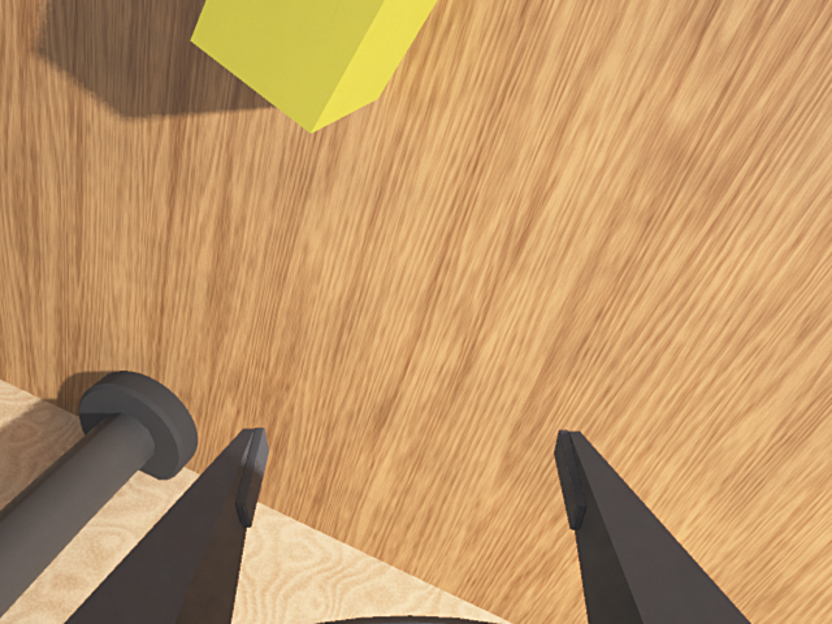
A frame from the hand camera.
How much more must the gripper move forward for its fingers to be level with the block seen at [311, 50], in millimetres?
That'd be 151 mm.
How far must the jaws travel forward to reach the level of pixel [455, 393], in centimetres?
Approx. 18.0 cm.
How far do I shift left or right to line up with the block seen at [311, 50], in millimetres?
Estimate: 38 mm to the left.
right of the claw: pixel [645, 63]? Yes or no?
Yes.
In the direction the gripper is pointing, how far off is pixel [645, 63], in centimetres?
19.0 cm more.
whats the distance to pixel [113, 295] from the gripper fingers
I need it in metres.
roughly 0.358 m
